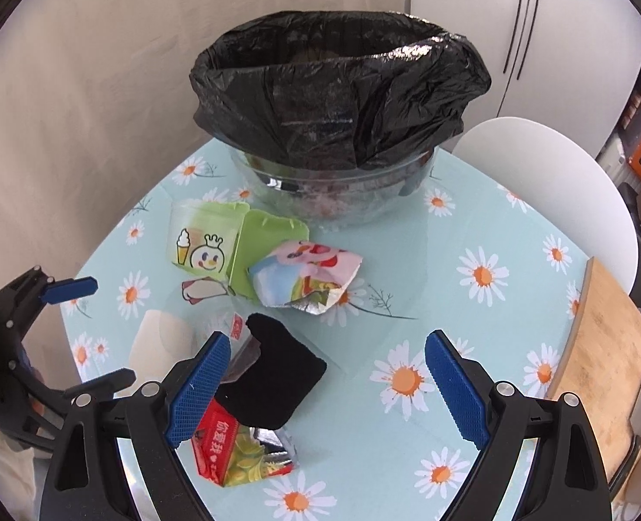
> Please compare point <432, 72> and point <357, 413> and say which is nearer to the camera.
It looks like point <432, 72> is nearer.
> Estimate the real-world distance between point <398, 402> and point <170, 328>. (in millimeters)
Around 211 millimeters, point to point.
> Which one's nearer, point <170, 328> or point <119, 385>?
The closer one is point <119, 385>.
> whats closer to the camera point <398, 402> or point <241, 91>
Point <241, 91>.
